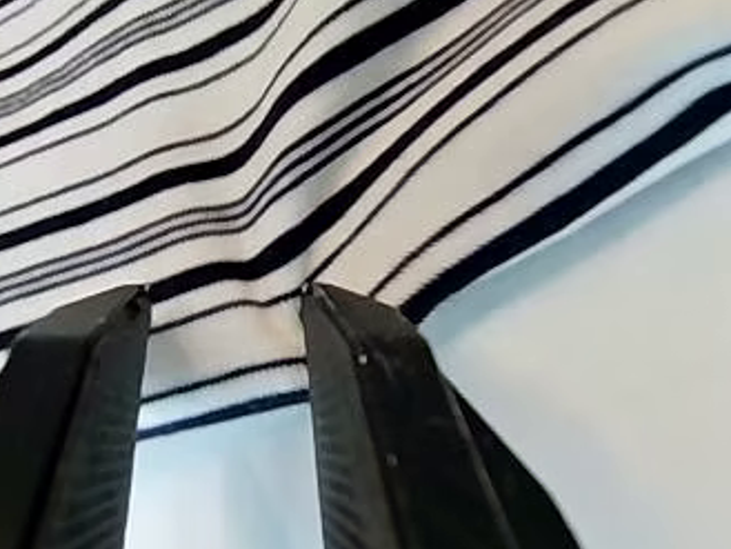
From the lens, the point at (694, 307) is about 10.0 centimetres away.
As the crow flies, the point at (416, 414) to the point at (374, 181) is 4.9 centimetres.
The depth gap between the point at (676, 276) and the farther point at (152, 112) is 2.5 centimetres.
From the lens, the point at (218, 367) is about 10.7 centimetres away.
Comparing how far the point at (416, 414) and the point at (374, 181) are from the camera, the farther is the point at (374, 181).
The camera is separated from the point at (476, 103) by 10.3 centimetres.
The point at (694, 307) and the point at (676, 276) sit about 0.5 centimetres from each other.
